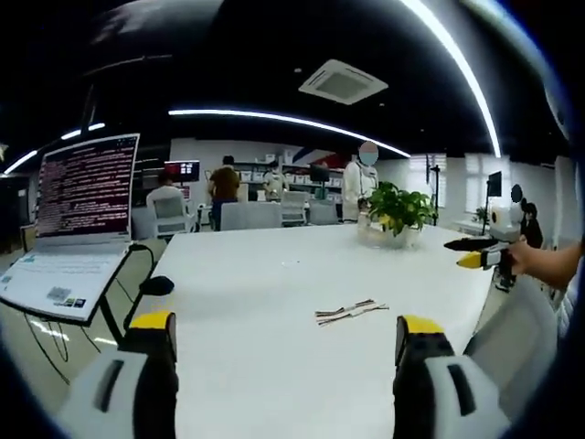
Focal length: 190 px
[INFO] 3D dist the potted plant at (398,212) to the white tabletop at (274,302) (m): 0.73
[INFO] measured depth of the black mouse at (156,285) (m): 0.39
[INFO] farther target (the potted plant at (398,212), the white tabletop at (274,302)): potted plant
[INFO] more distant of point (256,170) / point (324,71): point (256,170)
